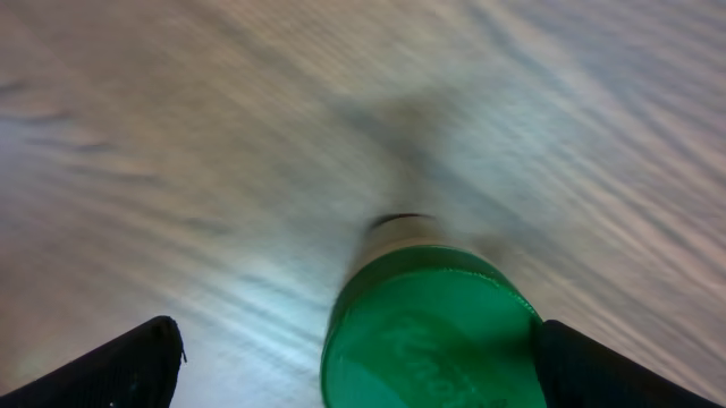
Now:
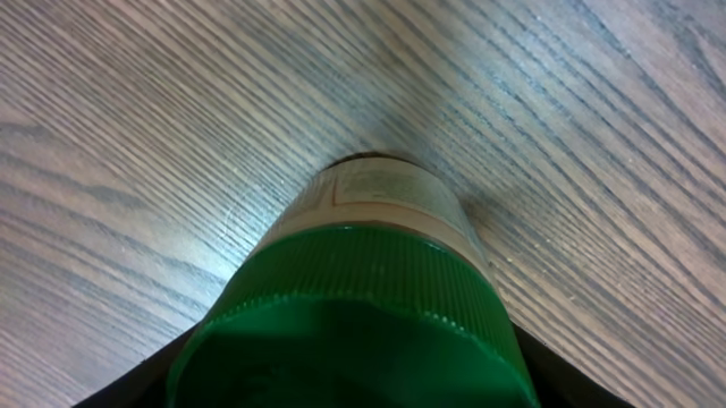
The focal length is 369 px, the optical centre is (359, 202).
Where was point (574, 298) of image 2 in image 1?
[567, 281]
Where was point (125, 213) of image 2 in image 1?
[213, 239]
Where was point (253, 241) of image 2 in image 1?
[313, 254]
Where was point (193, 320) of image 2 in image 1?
[261, 328]
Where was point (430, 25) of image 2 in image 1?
[437, 90]
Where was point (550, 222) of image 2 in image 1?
[539, 221]
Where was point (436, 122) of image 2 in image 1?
[447, 154]
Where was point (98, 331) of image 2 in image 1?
hidden
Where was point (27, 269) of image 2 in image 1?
[127, 293]
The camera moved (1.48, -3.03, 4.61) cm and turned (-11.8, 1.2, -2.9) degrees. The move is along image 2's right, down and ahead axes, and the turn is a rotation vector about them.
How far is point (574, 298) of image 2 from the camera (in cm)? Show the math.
In image 1: (567, 281)
Lens distortion: small
With the camera's turn undone = (567, 281) rotated by (11.8, -1.2, 2.9) degrees = (550, 213)
Shift in y = 213 - 298 = -85 px
Pixels from centre = 213 - 202 = 11 px
Depth = (focal length * move down - pixels from centre * move ahead) / shift = (369 * (-3.03) - 11 * 4.61) / (-85) = (-1118.07 - 50.71) / (-85) = -1168.78 / (-85) = 13.8 cm
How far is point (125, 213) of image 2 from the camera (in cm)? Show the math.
In image 1: (213, 239)
Lens distortion: small
With the camera's turn undone = (213, 239) rotated by (11.8, -1.2, 2.9) degrees = (204, 155)
Shift in x = 204 - 125 = 79 px
Pixels from centre = 204 - 359 = -155 px
Depth = (focal length * move right - pixels from centre * move ahead) / shift = (369 * 1.48 - (-155) * 4.61) / 79 = (546.12 - (-714.55)) / 79 = 1260.67 / 79 = 16.0 cm
